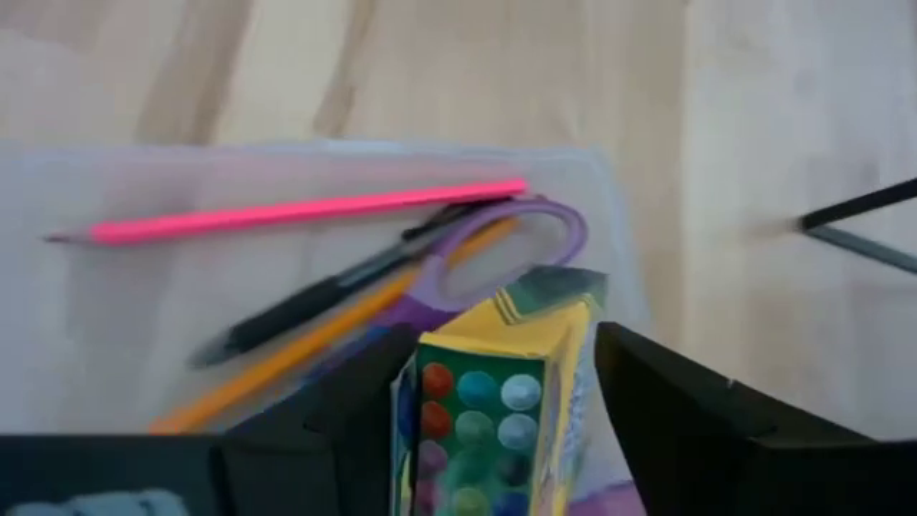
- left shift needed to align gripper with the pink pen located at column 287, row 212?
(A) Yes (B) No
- A
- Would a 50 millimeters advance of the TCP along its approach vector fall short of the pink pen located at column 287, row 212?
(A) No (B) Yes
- B
